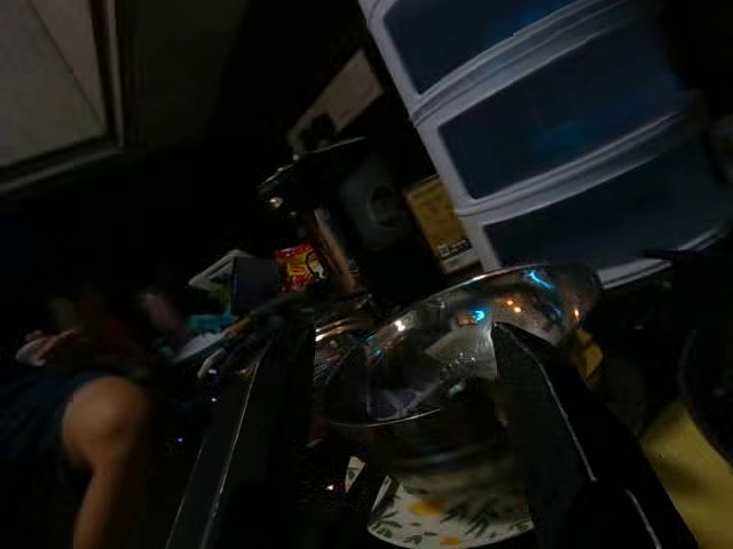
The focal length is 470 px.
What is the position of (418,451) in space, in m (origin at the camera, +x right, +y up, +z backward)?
(0.023, -0.082, -0.204)

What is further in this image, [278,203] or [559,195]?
[278,203]

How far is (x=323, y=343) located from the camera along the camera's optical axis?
0.48 metres

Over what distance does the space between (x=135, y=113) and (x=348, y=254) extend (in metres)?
0.76

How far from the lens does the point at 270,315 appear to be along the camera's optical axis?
0.93 metres

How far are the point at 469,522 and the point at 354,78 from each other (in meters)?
0.80

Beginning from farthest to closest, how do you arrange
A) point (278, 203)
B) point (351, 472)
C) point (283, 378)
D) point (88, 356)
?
point (88, 356)
point (278, 203)
point (351, 472)
point (283, 378)

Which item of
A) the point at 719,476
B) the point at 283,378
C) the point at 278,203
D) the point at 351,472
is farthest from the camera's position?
the point at 278,203

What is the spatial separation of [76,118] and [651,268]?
127.8 centimetres

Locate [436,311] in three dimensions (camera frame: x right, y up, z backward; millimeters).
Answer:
(49, -32, -325)

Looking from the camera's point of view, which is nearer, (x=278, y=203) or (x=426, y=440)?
(x=426, y=440)

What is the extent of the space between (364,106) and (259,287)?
0.45m

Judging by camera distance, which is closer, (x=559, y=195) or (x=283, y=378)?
(x=283, y=378)

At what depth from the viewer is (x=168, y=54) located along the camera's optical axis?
3.049 feet

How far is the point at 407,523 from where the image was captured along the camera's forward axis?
0.792ft

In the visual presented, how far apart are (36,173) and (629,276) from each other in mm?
1332

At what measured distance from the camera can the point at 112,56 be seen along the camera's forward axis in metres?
0.88

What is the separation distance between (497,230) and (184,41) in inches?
31.43

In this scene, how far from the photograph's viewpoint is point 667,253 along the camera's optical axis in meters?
0.36

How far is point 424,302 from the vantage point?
13.19 inches

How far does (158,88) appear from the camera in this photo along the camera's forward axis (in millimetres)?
1034

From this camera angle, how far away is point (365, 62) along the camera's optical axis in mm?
817

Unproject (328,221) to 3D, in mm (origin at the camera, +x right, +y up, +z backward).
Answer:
(-57, 66, -671)
